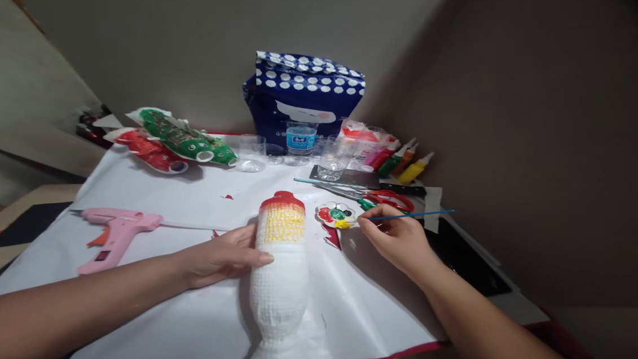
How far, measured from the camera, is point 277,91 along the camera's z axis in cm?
33.6

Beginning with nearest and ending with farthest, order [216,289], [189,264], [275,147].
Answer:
1. [189,264]
2. [216,289]
3. [275,147]

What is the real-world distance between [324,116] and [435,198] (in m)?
0.35

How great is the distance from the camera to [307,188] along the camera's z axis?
39.4 centimetres

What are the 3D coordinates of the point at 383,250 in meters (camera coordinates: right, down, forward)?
(0.083, 0.122, 0.230)

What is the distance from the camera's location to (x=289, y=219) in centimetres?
21.7

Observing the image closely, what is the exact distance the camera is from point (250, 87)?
0.39 metres

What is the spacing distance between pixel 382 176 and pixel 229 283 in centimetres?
44.3

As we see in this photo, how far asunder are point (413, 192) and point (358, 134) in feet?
0.77

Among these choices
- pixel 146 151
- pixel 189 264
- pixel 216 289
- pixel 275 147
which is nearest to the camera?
pixel 189 264

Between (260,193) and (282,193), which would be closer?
(282,193)

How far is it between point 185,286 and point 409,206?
42.4cm

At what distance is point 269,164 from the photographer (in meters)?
0.45

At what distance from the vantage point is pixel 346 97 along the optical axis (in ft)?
1.21

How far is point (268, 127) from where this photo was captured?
1.397ft

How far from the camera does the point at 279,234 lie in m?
0.20

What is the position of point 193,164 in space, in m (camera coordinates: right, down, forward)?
(-0.294, -0.046, 0.392)

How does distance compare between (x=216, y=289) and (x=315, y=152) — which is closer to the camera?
(x=216, y=289)

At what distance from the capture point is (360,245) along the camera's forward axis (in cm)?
30.1

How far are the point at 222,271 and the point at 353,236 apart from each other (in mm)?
212

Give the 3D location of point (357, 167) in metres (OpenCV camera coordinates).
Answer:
(0.105, -0.045, 0.505)

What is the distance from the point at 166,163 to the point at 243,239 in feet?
0.85
